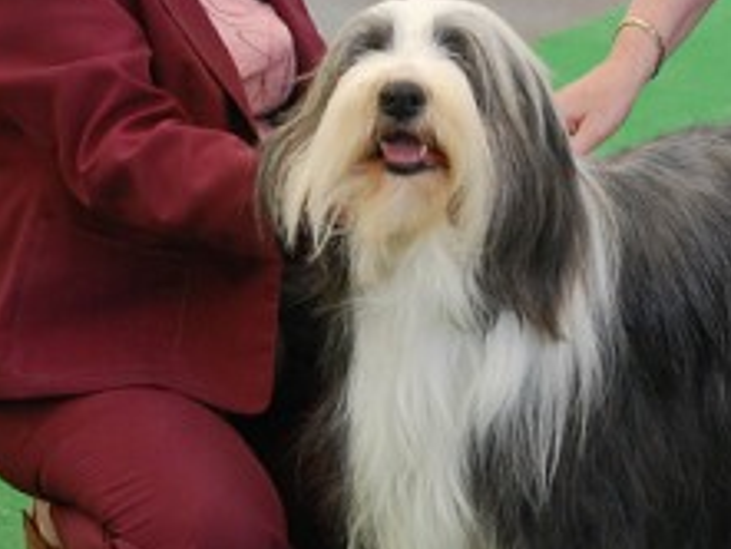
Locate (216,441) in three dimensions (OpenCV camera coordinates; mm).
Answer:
(-160, 179, 3435)

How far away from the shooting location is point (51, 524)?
3658mm

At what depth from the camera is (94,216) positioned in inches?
135

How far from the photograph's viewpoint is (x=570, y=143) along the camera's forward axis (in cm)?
308

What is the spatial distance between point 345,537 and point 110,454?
11.1 inches

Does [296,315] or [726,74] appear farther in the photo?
[726,74]

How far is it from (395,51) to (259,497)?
67 cm

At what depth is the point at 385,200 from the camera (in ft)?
9.65

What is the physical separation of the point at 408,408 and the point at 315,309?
0.85 feet

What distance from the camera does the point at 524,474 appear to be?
3.09m

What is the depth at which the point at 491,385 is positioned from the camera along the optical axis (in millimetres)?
3062

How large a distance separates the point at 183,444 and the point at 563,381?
51 cm

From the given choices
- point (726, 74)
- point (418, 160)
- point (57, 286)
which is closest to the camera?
point (418, 160)

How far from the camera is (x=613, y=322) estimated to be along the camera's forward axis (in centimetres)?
313

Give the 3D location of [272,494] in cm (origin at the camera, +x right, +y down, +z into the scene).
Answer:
(-10, 24, 345)

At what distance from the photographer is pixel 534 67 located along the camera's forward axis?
2.99m

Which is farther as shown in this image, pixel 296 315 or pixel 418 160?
pixel 296 315

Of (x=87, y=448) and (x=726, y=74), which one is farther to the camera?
(x=726, y=74)

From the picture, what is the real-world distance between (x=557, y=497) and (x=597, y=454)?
6cm

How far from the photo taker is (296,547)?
359 cm

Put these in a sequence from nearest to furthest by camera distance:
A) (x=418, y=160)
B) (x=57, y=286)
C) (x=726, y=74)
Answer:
1. (x=418, y=160)
2. (x=57, y=286)
3. (x=726, y=74)

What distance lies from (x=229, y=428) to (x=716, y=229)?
0.60 metres

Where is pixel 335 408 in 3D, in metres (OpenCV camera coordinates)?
(-0.03, 0.13, 3.21)
